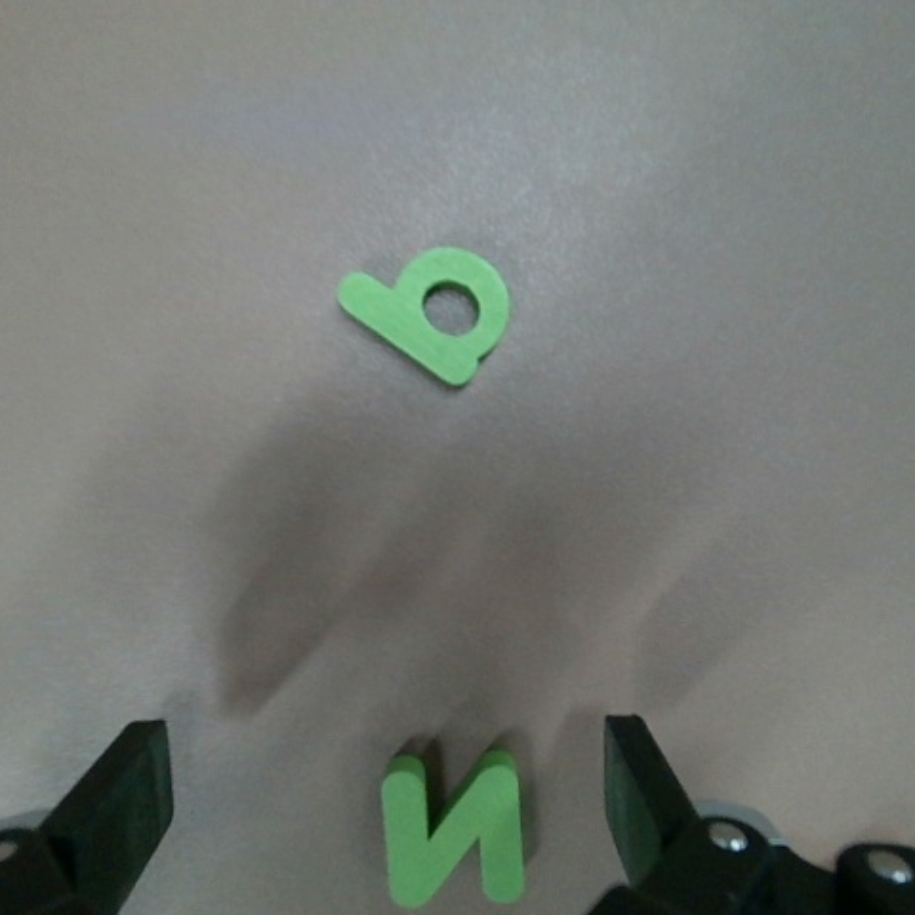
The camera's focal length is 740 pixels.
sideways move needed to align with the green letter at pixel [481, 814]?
Right by 0.8 inches.
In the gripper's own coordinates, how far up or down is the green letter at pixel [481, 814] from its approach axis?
Down by 0.8 inches.
